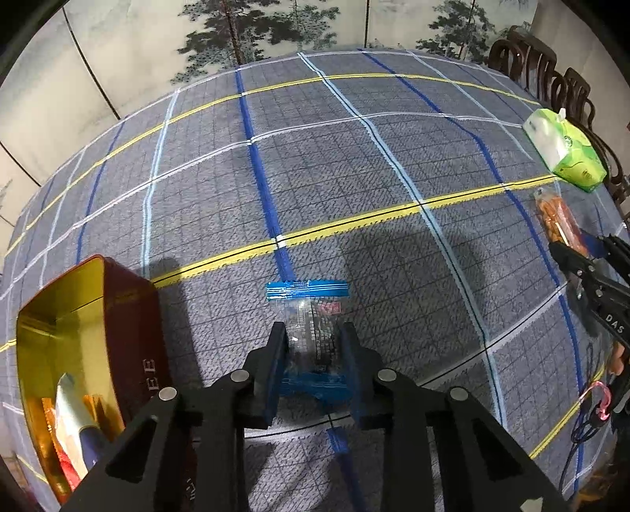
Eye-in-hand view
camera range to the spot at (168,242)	15.5cm.
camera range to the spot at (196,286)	14.1cm.
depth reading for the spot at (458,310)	12.8cm.
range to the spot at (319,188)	16.4cm.
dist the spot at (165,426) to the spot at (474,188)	23.6cm.
